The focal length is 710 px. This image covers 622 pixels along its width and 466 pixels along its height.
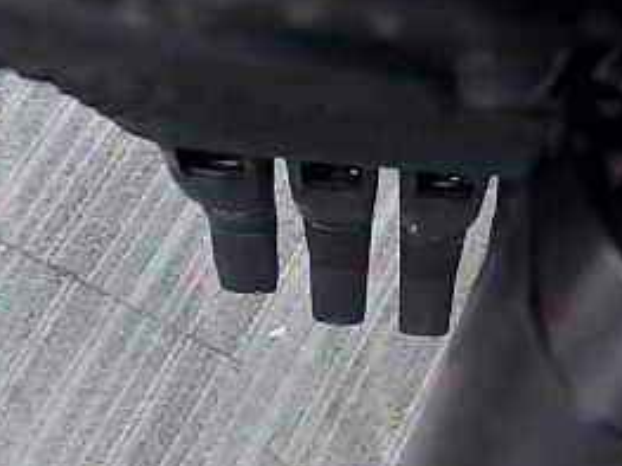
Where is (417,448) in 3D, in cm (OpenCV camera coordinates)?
(1.1, 2.3, 7.5)

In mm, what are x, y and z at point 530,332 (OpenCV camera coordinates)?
(18, 8, 58)

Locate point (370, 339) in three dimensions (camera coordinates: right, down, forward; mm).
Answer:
(56, 102, 689)

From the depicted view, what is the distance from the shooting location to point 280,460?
0.665 meters

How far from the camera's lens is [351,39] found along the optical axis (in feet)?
0.189

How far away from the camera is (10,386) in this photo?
0.729m

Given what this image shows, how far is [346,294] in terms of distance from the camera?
0.159 m

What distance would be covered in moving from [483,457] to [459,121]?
0.098 ft

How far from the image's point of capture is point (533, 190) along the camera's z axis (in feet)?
0.199

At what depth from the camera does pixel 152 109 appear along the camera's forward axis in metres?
0.073

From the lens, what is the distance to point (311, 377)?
0.686m

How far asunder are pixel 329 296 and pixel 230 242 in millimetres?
34

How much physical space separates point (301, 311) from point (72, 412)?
0.754ft

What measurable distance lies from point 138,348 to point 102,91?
680mm

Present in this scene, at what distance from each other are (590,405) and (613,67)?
27mm

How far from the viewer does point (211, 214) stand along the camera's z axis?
0.418 feet

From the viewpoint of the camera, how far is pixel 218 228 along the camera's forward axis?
0.131 m
